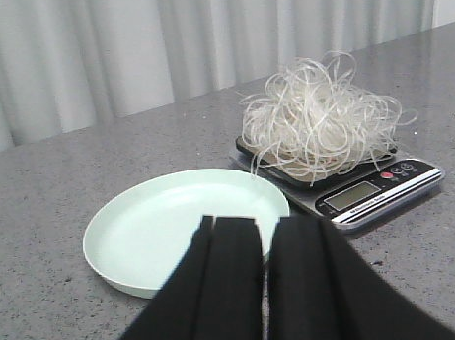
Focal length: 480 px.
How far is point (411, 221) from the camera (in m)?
0.445
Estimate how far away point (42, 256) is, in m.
0.443
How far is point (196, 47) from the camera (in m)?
0.839
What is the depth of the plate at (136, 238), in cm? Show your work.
Actual size ≈ 18.0 cm
Edges: (87, 260), (281, 193)
Size in pixels = √((281 - 87)² + (260 - 193)²) = 205 px
Depth = focal length × actual size / size in pixels = 480 × 18.0 / 205 = 42.1 cm
